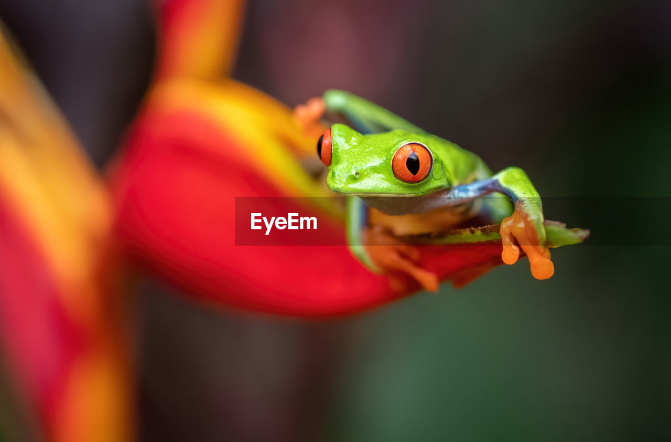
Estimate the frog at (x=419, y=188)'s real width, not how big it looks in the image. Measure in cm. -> 2.3
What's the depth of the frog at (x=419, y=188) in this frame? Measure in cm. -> 12.6
